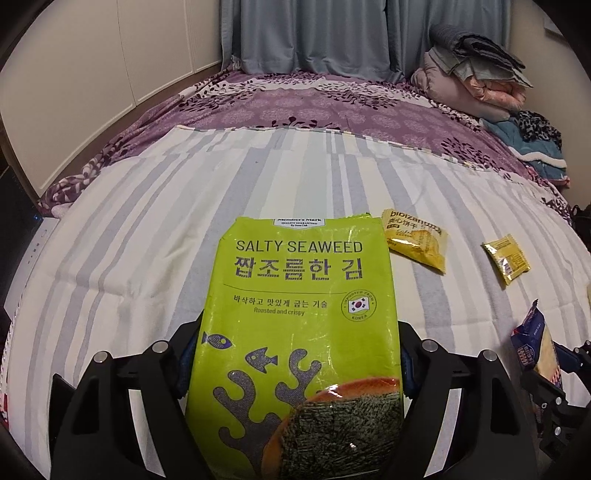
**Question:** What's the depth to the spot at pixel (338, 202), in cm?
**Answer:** I'd say 23.9 cm.

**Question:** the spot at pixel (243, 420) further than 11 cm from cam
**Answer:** Nope

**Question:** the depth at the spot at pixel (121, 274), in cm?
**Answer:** It's about 17.2 cm away.

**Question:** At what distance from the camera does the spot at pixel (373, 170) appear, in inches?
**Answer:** I'd estimate 11.5 in.

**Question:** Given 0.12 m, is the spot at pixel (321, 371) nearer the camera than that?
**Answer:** Yep

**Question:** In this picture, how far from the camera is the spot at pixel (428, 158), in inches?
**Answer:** 17.7 in or so.

